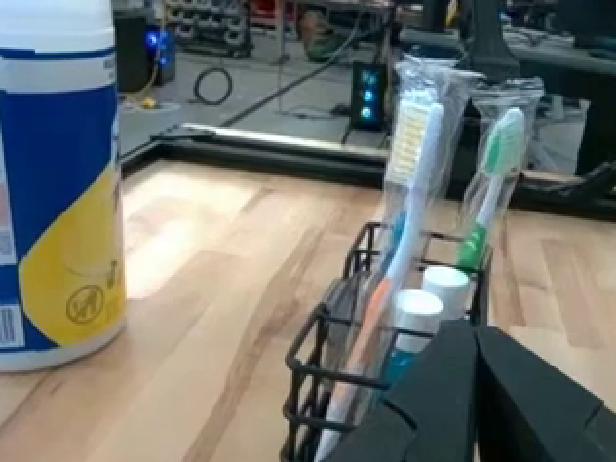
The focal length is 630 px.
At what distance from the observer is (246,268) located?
1.753 feet

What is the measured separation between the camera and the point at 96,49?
0.356 metres

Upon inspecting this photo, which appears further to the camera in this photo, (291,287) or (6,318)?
(291,287)

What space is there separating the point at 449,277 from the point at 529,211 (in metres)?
0.443

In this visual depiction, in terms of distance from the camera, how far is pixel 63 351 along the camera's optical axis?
1.284 feet

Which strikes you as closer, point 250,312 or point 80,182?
point 80,182

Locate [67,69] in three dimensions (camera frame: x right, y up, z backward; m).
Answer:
(-0.119, 0.082, -0.343)

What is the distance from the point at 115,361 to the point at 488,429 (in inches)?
13.88

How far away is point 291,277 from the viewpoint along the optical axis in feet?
1.705

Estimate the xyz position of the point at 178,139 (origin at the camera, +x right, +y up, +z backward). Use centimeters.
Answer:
(-15.3, 11.1, -80.6)

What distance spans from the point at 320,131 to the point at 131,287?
9.900 feet

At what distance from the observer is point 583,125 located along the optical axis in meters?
0.994

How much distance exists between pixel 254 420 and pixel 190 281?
17.3 cm

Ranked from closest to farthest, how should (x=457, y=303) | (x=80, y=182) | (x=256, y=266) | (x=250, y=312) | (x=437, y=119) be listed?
1. (x=437, y=119)
2. (x=457, y=303)
3. (x=80, y=182)
4. (x=250, y=312)
5. (x=256, y=266)

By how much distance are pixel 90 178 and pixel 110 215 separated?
2.8 cm

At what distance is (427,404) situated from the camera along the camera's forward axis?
0.237ft

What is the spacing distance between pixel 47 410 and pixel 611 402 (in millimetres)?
330

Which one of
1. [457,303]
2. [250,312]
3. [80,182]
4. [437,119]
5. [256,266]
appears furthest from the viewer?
[256,266]

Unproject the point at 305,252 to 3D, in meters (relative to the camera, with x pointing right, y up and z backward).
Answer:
(0.000, -0.019, -0.568)

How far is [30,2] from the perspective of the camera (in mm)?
326

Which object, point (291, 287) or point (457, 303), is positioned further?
point (291, 287)

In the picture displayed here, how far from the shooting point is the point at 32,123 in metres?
0.342

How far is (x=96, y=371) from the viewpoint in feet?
1.303
